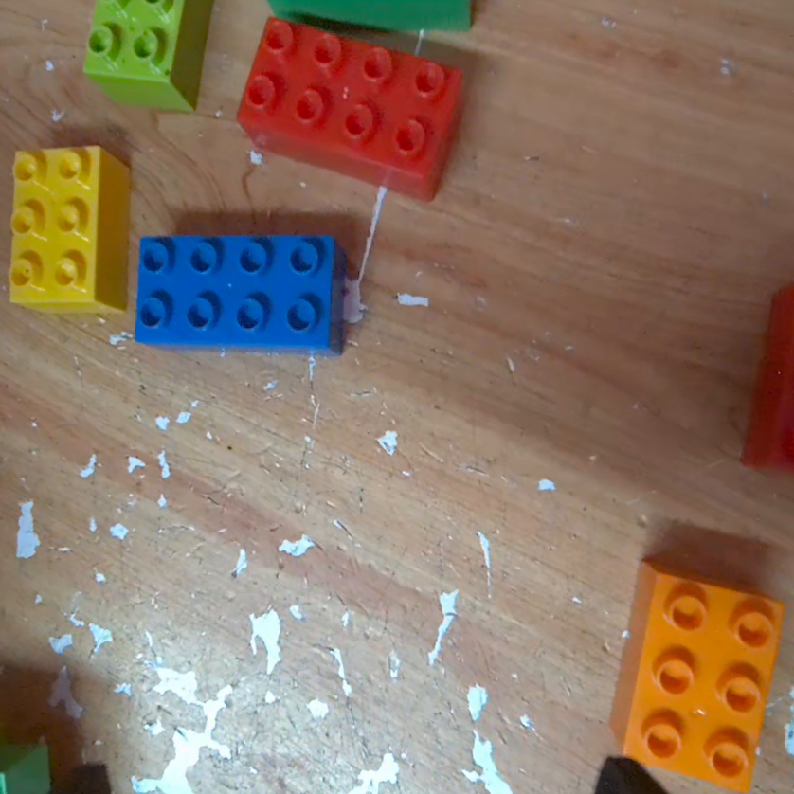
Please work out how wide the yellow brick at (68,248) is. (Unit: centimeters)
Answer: around 3.9 cm
